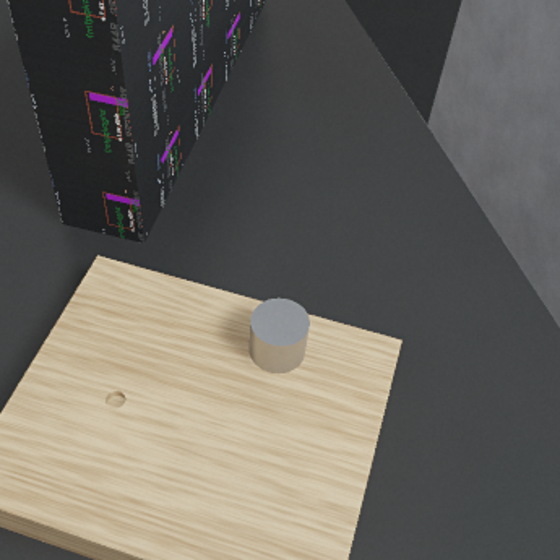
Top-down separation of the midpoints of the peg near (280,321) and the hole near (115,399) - 0.074 m
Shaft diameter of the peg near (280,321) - 0.025 m
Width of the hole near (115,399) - 0.008 m
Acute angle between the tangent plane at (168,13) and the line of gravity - 0 deg
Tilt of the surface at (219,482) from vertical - 90 deg
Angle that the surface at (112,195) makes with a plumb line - 0 deg
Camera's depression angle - 50 deg
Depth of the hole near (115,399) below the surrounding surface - 0.004 m
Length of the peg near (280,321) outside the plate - 0.021 m
